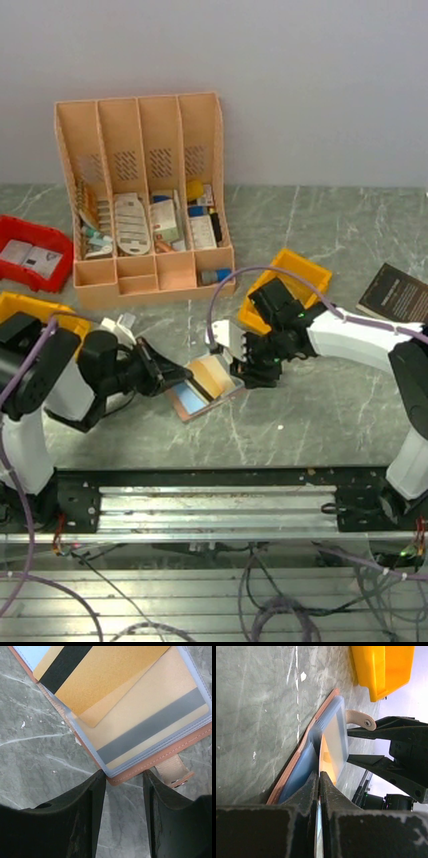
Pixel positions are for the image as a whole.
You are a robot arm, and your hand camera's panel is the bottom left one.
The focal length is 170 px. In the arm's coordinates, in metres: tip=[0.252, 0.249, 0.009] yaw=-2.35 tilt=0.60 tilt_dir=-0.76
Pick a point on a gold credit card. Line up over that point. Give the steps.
Gold credit card: pixel (105, 672)
Where the gripper would land: (127, 770)
Gap right in the image: about -0.014 m
Gap up in the image: about 0.076 m
Image right, in the arm's axes = (cos(yaw), sin(yaw)) = (cos(-2.35), sin(-2.35)) = (-0.703, -0.711)
Image up, in the arm's axes = (-sin(yaw), cos(yaw)) = (0.711, -0.703)
Move = gap right * image right + gap up * image up = -0.014 * (-0.703, -0.711) + 0.076 * (0.711, -0.703) = (0.064, -0.043) m
Target = tip + move = (0.252, 0.249) + (0.064, -0.043) = (0.316, 0.206) m
Length of the move = sqrt(0.064^2 + (-0.043)^2) = 0.077 m
Lined up already (within 0.02 m)? 0.077 >= 0.02, so no
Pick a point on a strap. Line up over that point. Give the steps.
Strap: pixel (174, 772)
Where the gripper would land: (127, 770)
Gap right in the image: about 0.041 m
Gap up in the image: about -0.003 m
Image right, in the arm's axes = (cos(yaw), sin(yaw)) = (cos(-2.35), sin(-2.35)) = (-0.703, -0.711)
Image up, in the arm's axes = (-sin(yaw), cos(yaw)) = (0.711, -0.703)
Move = gap right * image right + gap up * image up = 0.041 * (-0.703, -0.711) + (-0.003) * (0.711, -0.703) = (-0.031, -0.027) m
Target = tip + move = (0.252, 0.249) + (-0.031, -0.027) = (0.221, 0.222) m
Length of the move = sqrt((-0.031)^2 + (-0.027)^2) = 0.041 m
Lined up already (within 0.02 m)? 0.041 >= 0.02, so no
